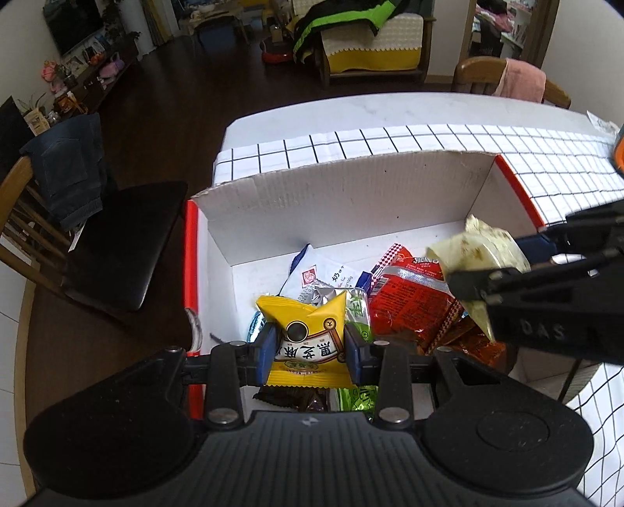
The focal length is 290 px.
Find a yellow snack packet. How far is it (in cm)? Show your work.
Location: (311, 351)
Edge pixels: (301, 303), (308, 386)
Apparent span = √((308 − 301)² + (386 − 303)²) = 83 px
Actual span ≈ 4.2 cm
Depth = focal length × actual span / apparent span = 290 × 4.2 / 83 = 14.7 cm
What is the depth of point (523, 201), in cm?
19.6
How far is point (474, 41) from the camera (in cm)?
220.4
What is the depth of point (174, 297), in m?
1.081
